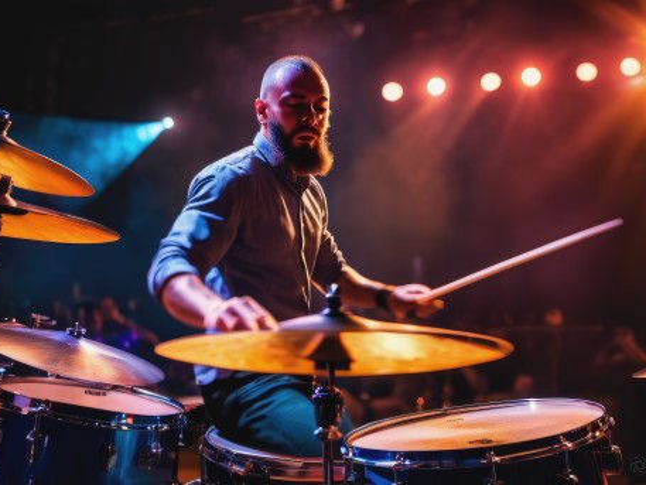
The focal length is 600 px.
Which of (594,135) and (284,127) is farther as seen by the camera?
(594,135)

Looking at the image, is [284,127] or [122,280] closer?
[284,127]

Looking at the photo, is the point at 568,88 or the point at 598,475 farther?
the point at 568,88

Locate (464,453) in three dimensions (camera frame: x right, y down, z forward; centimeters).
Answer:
(34, 51, 145)

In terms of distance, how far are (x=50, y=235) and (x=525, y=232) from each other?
488 cm

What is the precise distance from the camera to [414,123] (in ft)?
20.1

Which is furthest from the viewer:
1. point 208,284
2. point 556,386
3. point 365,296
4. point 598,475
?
point 556,386

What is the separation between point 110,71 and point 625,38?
495cm

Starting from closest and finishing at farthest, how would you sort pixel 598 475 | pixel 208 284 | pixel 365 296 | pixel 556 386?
pixel 598 475 < pixel 208 284 < pixel 365 296 < pixel 556 386

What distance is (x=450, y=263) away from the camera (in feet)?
20.7

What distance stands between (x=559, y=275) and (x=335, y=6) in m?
3.56

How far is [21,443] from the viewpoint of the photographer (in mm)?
2098

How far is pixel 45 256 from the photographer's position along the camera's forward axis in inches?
241

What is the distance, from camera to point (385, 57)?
19.6 feet

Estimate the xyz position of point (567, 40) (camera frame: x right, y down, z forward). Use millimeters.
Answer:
(2281, -1885, 5553)

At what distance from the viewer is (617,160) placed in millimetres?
5884

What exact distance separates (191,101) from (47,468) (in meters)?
4.82

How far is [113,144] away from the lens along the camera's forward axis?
20.6 ft

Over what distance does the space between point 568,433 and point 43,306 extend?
5.64 m

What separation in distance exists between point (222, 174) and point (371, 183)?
456 cm

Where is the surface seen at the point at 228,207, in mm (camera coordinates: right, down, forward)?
(-286, -107, 1820)

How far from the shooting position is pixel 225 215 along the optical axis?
71.0 inches

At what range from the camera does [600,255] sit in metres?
6.09
